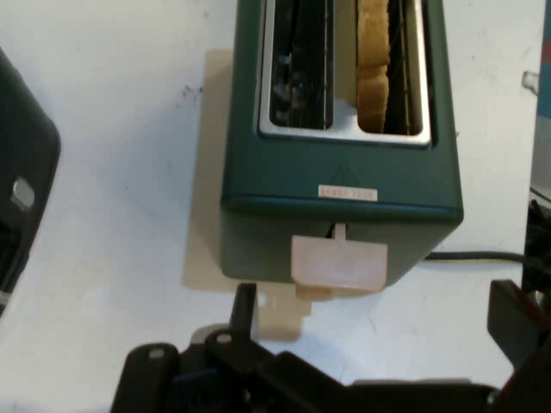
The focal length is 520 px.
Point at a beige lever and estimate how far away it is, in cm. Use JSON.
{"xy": [337, 264], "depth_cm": 26.7}
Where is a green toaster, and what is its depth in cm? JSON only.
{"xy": [344, 184], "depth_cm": 26.7}
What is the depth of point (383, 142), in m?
0.28
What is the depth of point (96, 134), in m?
0.45
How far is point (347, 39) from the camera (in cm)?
30.3
